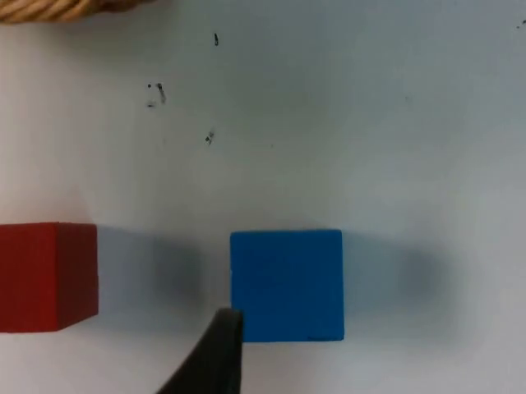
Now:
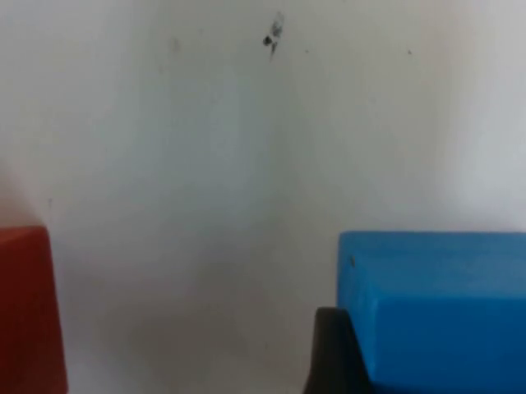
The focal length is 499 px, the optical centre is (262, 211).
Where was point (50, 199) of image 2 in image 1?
[99, 211]
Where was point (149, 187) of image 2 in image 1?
[149, 206]
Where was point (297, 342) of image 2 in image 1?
[220, 287]
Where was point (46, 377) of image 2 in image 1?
[90, 298]
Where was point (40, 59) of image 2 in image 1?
[102, 144]
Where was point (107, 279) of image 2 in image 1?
[124, 252]
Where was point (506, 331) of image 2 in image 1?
[283, 245]
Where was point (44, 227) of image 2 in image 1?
[95, 225]
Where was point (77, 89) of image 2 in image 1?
[118, 158]
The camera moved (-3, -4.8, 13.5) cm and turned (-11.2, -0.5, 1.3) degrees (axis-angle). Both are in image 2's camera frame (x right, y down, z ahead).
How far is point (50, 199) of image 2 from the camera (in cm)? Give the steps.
In image 1: (99, 211)
Lens distortion: small
Without the rotation = (99, 211) rotated by (11.2, 0.5, -1.3) degrees = (100, 116)
Disparity in y = 116 - 199 = -83 px
Pixels from centre = 116 - 211 = -95 px
Depth = (focal length * move down - pixels from centre * move ahead) / disparity = (499 * (-4.8) - (-95) * 13.5) / (-83) = (-2395.2 - (-1282.5)) / (-83) = -1112.7 / (-83) = 13.4 cm
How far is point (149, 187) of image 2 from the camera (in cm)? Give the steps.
In image 1: (149, 206)
Lens distortion: small
Without the rotation = (149, 206) rotated by (11.2, 0.5, -1.3) degrees = (150, 110)
Disparity in y = 110 - 187 = -77 px
Pixels from centre = 110 - 211 = -101 px
Depth = (focal length * move down - pixels from centre * move ahead) / disparity = (499 * (-4.8) - (-101) * 13.5) / (-77) = (-2395.2 - (-1363.5)) / (-77) = -1031.7 / (-77) = 13.4 cm
